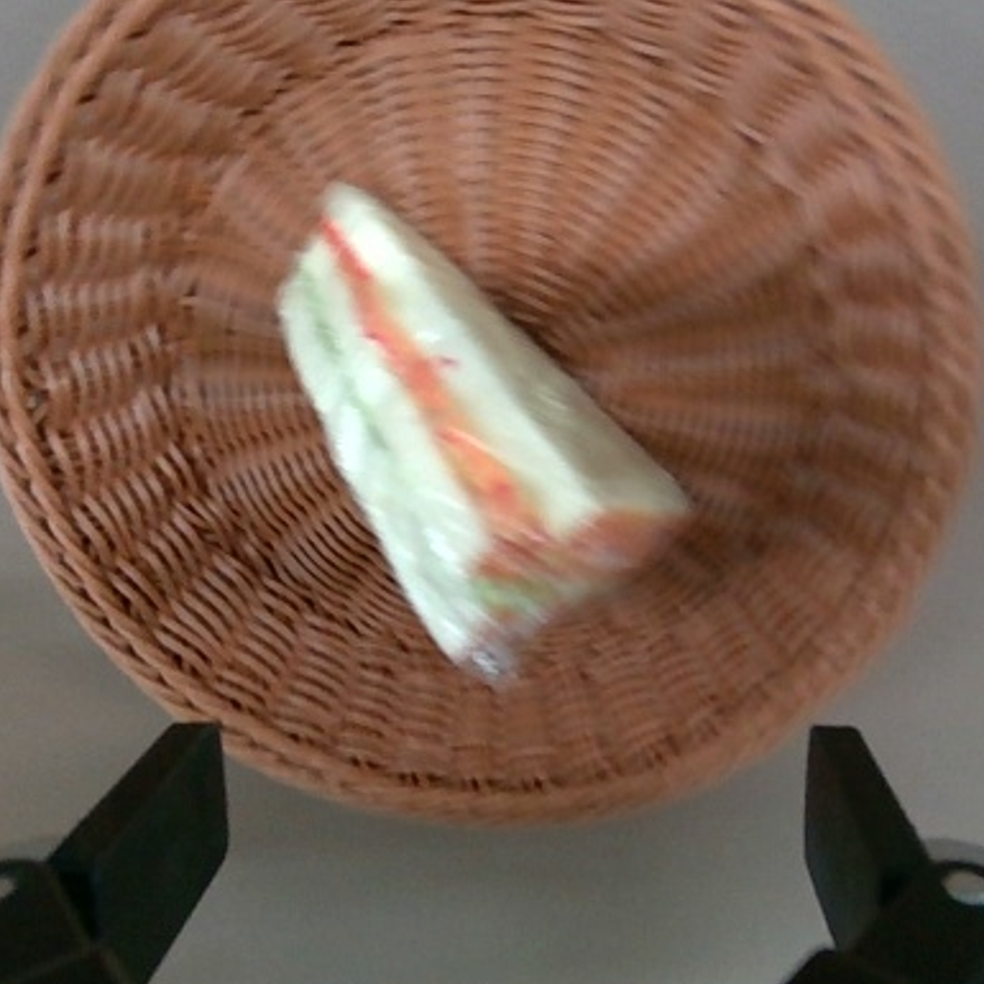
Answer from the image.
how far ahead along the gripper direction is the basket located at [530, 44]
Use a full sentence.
The approach-axis offset between the TCP and the basket located at [530, 44] is 0.163 metres.

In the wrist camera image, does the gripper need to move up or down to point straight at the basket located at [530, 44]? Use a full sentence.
For the fingers to point right at the basket located at [530, 44], the wrist-cam view says move up.

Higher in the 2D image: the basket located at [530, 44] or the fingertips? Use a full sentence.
The basket located at [530, 44] is higher in the 2D image.

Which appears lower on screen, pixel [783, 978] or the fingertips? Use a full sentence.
In the 2D image, pixel [783, 978] appears lower than the fingertips.

